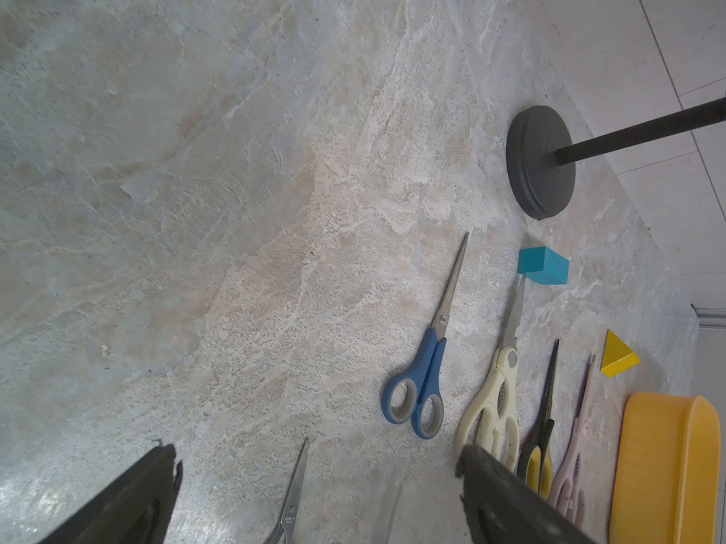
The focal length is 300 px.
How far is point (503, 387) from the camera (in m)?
0.295
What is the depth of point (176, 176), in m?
0.166
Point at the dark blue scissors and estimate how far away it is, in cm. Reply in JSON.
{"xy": [420, 376], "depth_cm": 23.9}
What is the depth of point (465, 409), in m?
0.277
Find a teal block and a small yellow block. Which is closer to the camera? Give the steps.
Teal block: at (542, 263), depth ≈ 30.0 cm
Small yellow block: at (620, 357), depth ≈ 40.3 cm
Compare the depths: 30.0 < 40.3
Closer to the camera: teal block
